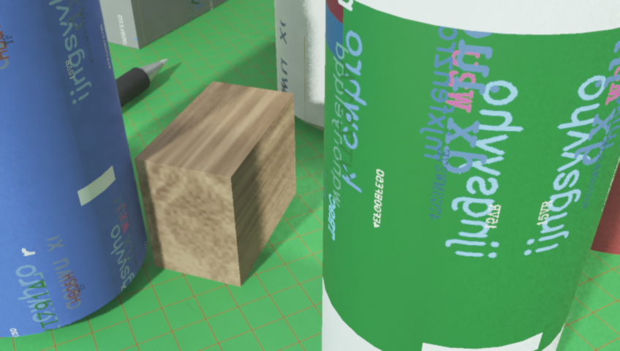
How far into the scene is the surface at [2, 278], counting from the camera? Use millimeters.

The depth is 171 millimetres.

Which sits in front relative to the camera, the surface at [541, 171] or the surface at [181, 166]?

The surface at [541, 171] is closest.

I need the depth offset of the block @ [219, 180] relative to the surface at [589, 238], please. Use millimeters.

By about 61 millimetres.

